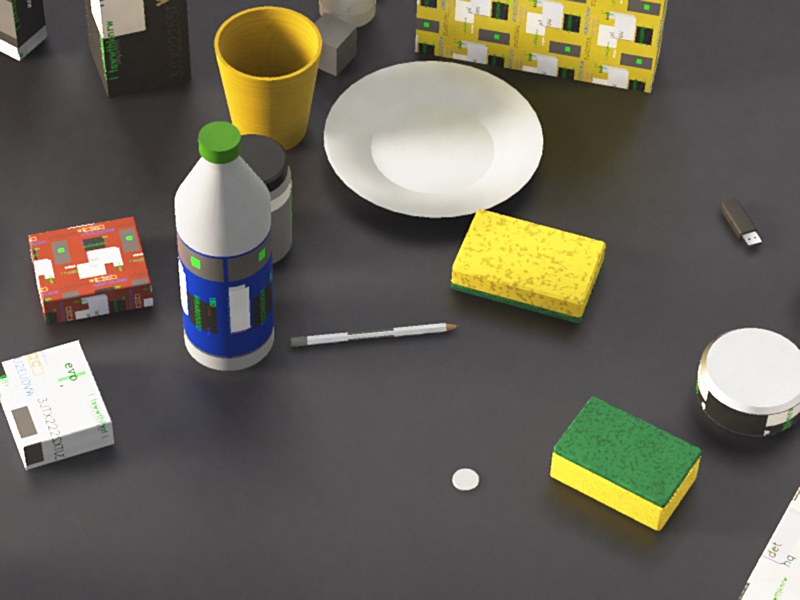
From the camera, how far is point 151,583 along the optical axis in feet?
5.40

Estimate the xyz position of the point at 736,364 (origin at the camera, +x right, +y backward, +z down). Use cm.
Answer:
(25.6, -174.6, 4.9)

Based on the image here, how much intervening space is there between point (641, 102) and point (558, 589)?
1.671 ft

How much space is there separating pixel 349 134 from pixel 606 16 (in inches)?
9.37

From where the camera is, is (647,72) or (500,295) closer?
(500,295)

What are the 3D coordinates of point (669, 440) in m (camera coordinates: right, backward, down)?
(0.199, -1.696, 0.104)

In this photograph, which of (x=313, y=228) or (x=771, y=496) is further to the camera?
(x=313, y=228)

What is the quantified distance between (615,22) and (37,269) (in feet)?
1.73

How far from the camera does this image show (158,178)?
1905mm

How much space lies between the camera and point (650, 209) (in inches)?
74.66

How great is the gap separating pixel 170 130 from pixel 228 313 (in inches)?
10.87

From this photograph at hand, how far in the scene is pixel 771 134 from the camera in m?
1.96

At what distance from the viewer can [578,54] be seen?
1.97 metres

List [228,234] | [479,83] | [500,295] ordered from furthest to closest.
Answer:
1. [479,83]
2. [500,295]
3. [228,234]

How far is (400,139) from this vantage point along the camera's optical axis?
1.94 meters

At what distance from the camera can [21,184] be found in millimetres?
1897

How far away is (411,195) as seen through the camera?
188.9cm
